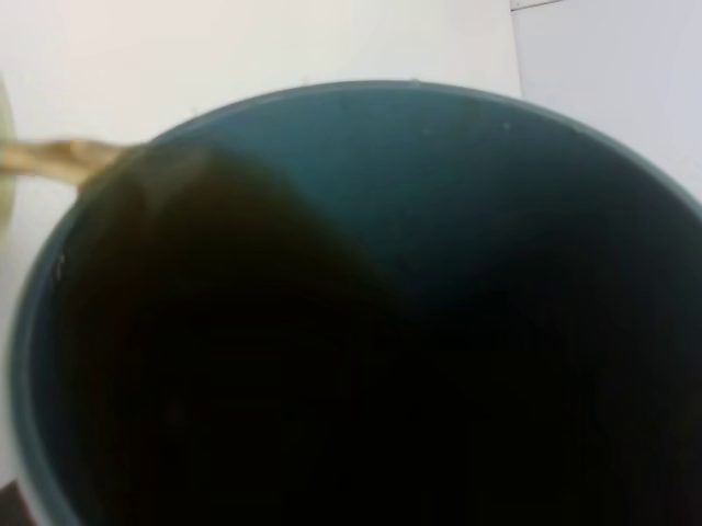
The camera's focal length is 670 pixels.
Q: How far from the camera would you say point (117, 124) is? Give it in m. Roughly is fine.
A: 0.30
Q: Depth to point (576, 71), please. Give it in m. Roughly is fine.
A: 0.93
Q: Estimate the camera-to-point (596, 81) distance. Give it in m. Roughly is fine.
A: 0.91
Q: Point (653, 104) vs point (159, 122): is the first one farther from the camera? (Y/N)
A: Y
